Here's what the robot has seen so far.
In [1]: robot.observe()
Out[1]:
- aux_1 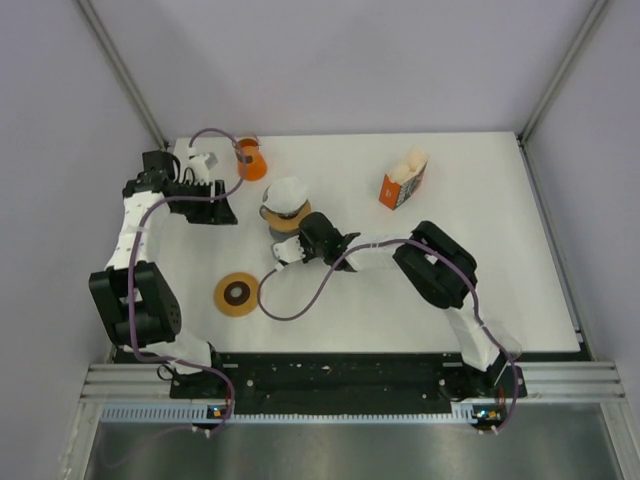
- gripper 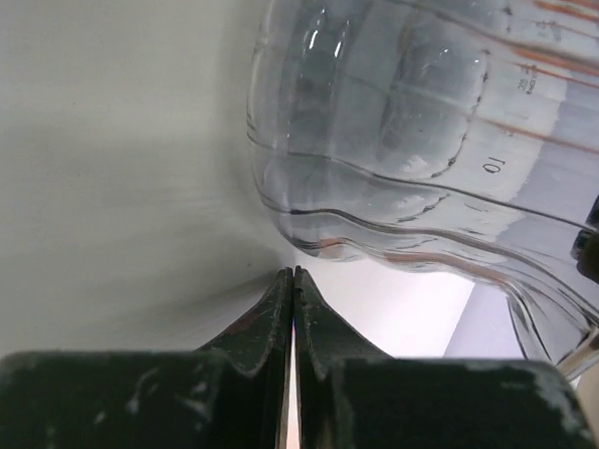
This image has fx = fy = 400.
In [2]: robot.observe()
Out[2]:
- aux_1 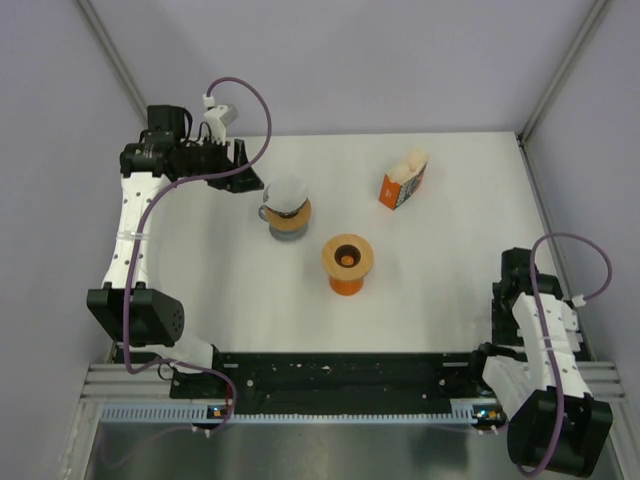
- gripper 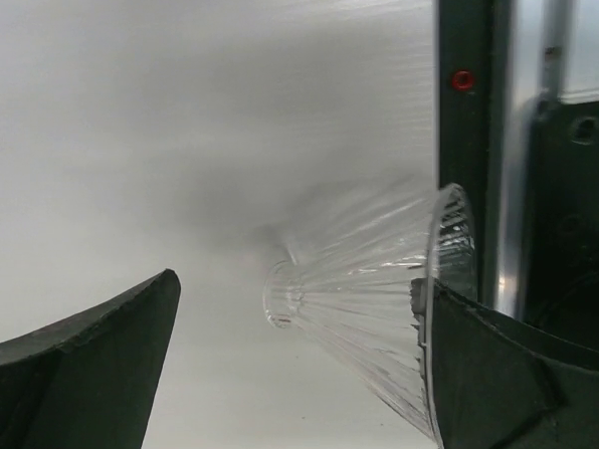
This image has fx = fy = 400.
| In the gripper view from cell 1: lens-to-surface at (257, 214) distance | 12.3 centimeters |
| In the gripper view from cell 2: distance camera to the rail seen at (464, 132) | 15.8 centimeters |
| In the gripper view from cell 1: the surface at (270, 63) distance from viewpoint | 10.7 centimeters |
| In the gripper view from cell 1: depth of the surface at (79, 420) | 3.0 centimeters |
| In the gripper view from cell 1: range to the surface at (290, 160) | 12.6 centimeters |
